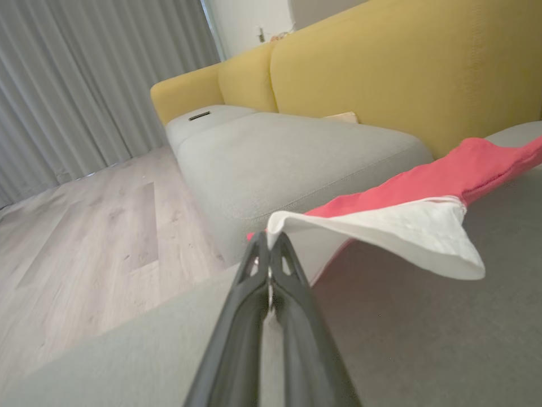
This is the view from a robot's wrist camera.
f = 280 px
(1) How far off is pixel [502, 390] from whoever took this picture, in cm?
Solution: 16.9 cm
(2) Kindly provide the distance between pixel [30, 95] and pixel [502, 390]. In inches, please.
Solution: 155.3 in
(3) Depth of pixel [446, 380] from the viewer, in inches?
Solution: 7.2 in
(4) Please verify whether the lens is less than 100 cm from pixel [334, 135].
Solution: yes
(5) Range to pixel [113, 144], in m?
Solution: 3.252 m
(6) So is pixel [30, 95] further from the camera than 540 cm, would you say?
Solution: no
